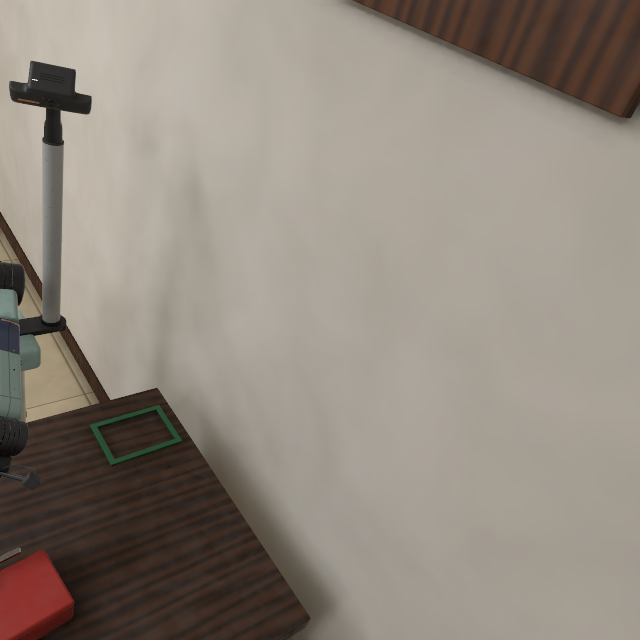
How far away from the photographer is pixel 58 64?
7.506 ft

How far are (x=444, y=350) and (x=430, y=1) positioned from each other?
582 millimetres

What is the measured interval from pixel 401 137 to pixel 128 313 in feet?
4.918

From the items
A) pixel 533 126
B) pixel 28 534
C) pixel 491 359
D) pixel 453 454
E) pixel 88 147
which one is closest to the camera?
pixel 533 126

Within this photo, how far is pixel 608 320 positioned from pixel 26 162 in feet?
9.657

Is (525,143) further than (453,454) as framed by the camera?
No

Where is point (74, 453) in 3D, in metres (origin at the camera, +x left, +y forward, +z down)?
(0.631, 1.447, 0.343)

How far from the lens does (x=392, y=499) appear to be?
1.218m

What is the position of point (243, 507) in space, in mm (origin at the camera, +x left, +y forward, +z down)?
(237, 1748, 582)

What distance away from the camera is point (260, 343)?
1.508m

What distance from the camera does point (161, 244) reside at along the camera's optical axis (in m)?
1.859

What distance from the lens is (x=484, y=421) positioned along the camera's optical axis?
3.270ft

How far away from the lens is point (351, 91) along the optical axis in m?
1.098

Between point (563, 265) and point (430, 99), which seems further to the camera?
point (430, 99)

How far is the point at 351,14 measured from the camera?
1.063 meters

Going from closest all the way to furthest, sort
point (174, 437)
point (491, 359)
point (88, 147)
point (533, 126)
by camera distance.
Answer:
point (533, 126) → point (491, 359) → point (174, 437) → point (88, 147)

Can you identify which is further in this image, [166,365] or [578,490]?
[166,365]

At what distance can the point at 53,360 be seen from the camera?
2.774 meters

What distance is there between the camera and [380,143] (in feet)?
3.495

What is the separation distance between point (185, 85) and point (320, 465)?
3.584 feet

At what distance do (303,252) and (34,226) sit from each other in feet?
7.433

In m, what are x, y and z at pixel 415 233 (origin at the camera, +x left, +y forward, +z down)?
(-0.176, 1.040, -0.160)

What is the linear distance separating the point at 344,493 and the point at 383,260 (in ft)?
1.913
